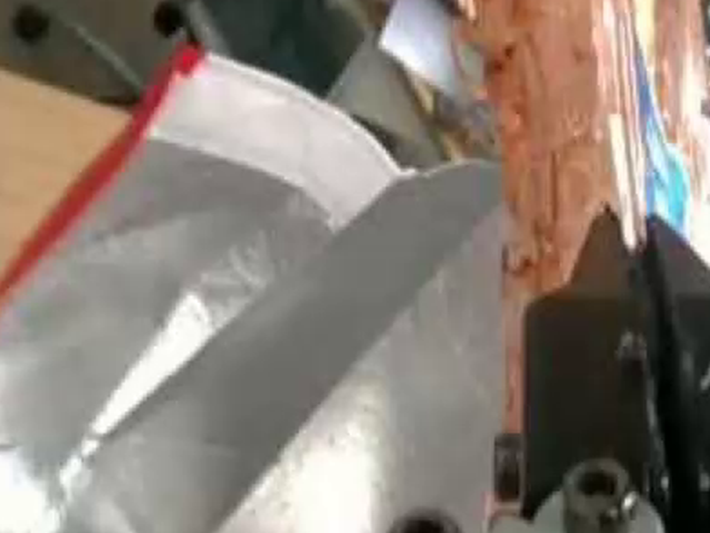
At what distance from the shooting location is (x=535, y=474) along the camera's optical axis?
0.10m

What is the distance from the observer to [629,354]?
0.11 metres

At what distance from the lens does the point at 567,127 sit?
0.14m

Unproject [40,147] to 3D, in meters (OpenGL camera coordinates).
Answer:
(-0.219, 0.064, -0.702)

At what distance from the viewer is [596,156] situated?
134mm

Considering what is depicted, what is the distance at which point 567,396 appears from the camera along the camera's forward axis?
10.5 cm

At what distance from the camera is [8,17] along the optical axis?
236.3 centimetres

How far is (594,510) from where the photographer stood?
88 millimetres

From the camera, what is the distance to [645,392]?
0.10 metres

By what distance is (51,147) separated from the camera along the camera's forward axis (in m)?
0.71
